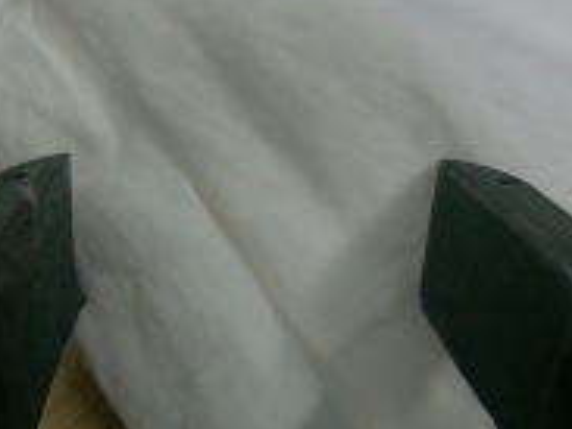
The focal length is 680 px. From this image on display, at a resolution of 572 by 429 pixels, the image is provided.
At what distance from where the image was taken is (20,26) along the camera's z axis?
11.9cm

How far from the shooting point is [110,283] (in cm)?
9.9

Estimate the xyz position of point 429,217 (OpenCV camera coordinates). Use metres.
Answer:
(0.023, 0.000, 0.114)

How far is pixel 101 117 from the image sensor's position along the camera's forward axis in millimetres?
113

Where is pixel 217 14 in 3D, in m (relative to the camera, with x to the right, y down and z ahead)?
(-0.013, -0.037, 0.123)

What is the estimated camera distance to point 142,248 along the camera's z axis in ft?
0.331

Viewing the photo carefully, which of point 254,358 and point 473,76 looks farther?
point 473,76

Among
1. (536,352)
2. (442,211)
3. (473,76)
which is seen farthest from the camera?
(473,76)

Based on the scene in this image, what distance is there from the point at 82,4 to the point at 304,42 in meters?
0.042

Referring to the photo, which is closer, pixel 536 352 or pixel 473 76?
pixel 536 352

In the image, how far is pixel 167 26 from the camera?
0.121 meters

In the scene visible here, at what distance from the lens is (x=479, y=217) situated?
3.65 inches

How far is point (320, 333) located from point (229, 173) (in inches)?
1.17

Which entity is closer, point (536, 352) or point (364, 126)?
point (536, 352)

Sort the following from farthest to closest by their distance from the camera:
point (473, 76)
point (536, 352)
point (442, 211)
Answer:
point (473, 76)
point (442, 211)
point (536, 352)

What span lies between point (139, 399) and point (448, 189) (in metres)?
0.053

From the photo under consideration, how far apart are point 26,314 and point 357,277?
0.051m

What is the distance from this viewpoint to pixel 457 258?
97 millimetres

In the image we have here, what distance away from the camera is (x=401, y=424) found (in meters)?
0.099

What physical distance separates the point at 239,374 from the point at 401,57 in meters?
0.067

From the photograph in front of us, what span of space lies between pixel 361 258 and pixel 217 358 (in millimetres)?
28

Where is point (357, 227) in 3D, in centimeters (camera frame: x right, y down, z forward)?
(1.1, 0.2, 11.1)

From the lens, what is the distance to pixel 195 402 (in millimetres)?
94
